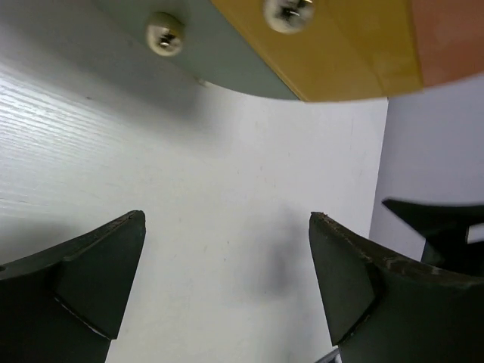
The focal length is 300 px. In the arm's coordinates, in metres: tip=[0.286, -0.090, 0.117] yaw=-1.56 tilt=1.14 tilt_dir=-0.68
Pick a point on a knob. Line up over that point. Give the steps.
Knob: pixel (165, 34)
Spot straight below the gripper: (107, 198)
Gap right in the image: about -0.002 m
Gap up in the image: about 0.097 m
Image right, in the arm's axes = (cos(yaw), sin(yaw)) = (cos(-1.56), sin(-1.56)) = (0.011, -1.000)
Image up, in the arm's axes = (-sin(yaw), cos(yaw)) = (1.000, 0.011)
Move = gap right * image right + gap up * image up = -0.002 * (0.011, -1.000) + 0.097 * (1.000, 0.011) = (0.097, 0.003) m
Target = tip + move = (0.286, -0.090) + (0.097, 0.003) = (0.383, -0.087) m
Distance to move = sqrt(0.097^2 + 0.003^2) = 0.097 m
Lined up to begin with (within 0.02 m)? 0.097 >= 0.02, so no
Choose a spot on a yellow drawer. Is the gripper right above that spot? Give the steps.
Yellow drawer: pixel (340, 53)
Spot straight below the gripper: (107, 198)
Gap right in the image: about 0.045 m
Gap up in the image: about 0.085 m
Image right, in the arm's axes = (cos(yaw), sin(yaw)) = (cos(-1.56), sin(-1.56)) = (0.011, -1.000)
Image up, in the arm's axes = (-sin(yaw), cos(yaw)) = (1.000, 0.011)
Move = gap right * image right + gap up * image up = 0.045 * (0.011, -1.000) + 0.085 * (1.000, 0.011) = (0.085, -0.044) m
Target = tip + move = (0.286, -0.090) + (0.085, -0.044) = (0.371, -0.134) m
Distance to move = sqrt(0.085^2 + (-0.044)^2) = 0.096 m
Lined up (within 0.02 m)? 0.096 >= 0.02, so no
